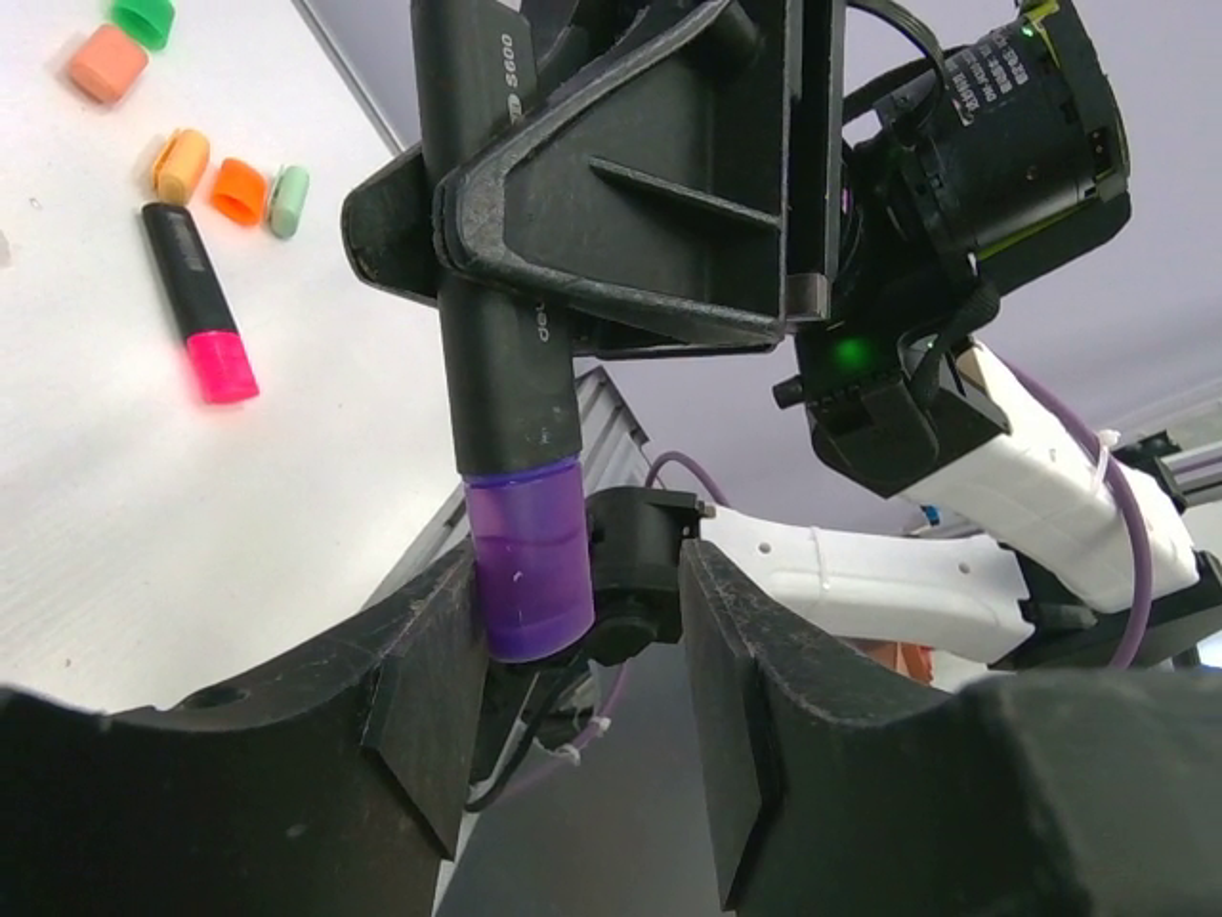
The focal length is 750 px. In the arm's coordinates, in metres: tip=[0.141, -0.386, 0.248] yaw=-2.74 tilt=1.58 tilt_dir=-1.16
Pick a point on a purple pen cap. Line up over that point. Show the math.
Purple pen cap: at (527, 516)
Where the gripper would land: (35, 777)
Error right in the picture ≈ -0.026 m (measured parallel to the ground, though from here the point appears right of the landing spot)
Error up in the picture ≈ -0.011 m (measured parallel to the ground, though from here the point appears above the landing spot)
Picture right, in the arm's axes = (cos(yaw), sin(yaw)) = (cos(-2.74), sin(-2.74)) = (-0.920, -0.391)
Picture up, in the arm's axes = (-sin(yaw), cos(yaw)) = (0.391, -0.920)
Move = error right * picture right + error up * picture up = -0.026 * (-0.920, -0.391) + (-0.011) * (0.391, -0.920) = (0.020, 0.020) m
Target = tip + move = (0.141, -0.386) + (0.020, 0.020) = (0.161, -0.366) m
Distance to move = sqrt(0.020^2 + 0.020^2) = 0.028 m
Lined up before moving (within 0.02 m)? 0.028 >= 0.02, so no
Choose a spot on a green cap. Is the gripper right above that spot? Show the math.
Green cap: at (291, 190)
Where the gripper would land: (35, 777)
Error right in the picture ≈ -0.023 m (measured parallel to the ground, though from here the point appears right of the landing spot)
Error up in the picture ≈ 0.322 m
Picture right, in the arm's axes = (cos(yaw), sin(yaw)) = (cos(-2.74), sin(-2.74)) = (-0.920, -0.391)
Picture up, in the arm's axes = (-sin(yaw), cos(yaw)) = (0.391, -0.920)
Move = error right * picture right + error up * picture up = -0.023 * (-0.920, -0.391) + 0.322 * (0.391, -0.920) = (0.147, -0.287) m
Target = tip + move = (0.141, -0.386) + (0.147, -0.287) = (0.288, -0.673) m
Distance to move = sqrt(0.147^2 + (-0.287)^2) = 0.322 m
Lined up (within 0.02 m)? 0.322 >= 0.02, so no
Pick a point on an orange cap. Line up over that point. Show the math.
Orange cap: at (239, 191)
Where the gripper would land: (35, 777)
Error right in the picture ≈ -0.044 m (measured parallel to the ground, though from here the point appears right of the landing spot)
Error up in the picture ≈ 0.297 m
Picture right, in the arm's axes = (cos(yaw), sin(yaw)) = (cos(-2.74), sin(-2.74)) = (-0.920, -0.391)
Picture up, in the arm's axes = (-sin(yaw), cos(yaw)) = (0.391, -0.920)
Move = error right * picture right + error up * picture up = -0.044 * (-0.920, -0.391) + 0.297 * (0.391, -0.920) = (0.157, -0.256) m
Target = tip + move = (0.141, -0.386) + (0.157, -0.256) = (0.298, -0.642) m
Distance to move = sqrt(0.157^2 + (-0.256)^2) = 0.300 m
Lined up before moving (within 0.02 m)? 0.300 >= 0.02, so no
